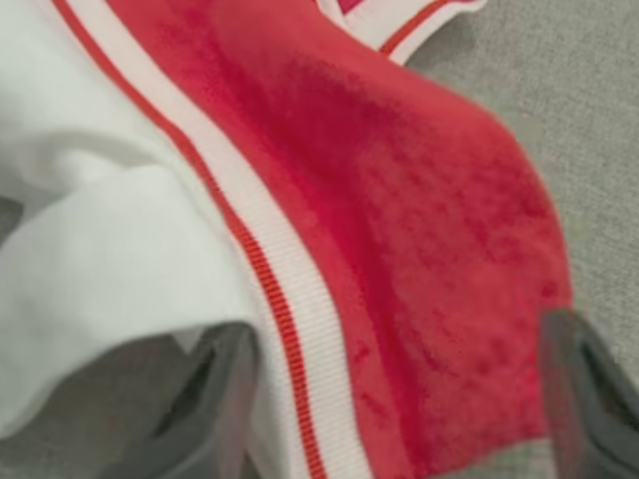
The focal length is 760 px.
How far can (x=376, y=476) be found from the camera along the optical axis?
5.20 inches

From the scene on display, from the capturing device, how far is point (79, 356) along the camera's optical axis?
4.63 inches

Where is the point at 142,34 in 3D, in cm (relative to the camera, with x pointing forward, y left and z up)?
(15.1, 3.4, 3.9)

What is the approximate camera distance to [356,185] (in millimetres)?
137

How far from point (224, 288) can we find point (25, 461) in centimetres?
5.0

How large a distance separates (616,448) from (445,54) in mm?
154

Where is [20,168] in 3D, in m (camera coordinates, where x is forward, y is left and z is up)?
(0.134, 0.051, 0.012)

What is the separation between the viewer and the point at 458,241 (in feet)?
0.433

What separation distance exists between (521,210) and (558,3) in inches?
5.47

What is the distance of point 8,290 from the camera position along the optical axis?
0.125 meters

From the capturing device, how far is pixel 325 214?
0.461 ft

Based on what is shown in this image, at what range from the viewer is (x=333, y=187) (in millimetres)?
139

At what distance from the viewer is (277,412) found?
12.6cm

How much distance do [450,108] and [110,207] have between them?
0.060 meters

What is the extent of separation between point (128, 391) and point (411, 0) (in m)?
0.126

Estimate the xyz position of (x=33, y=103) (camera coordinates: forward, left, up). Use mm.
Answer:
(132, 48, 23)

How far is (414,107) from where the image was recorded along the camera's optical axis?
13.3cm
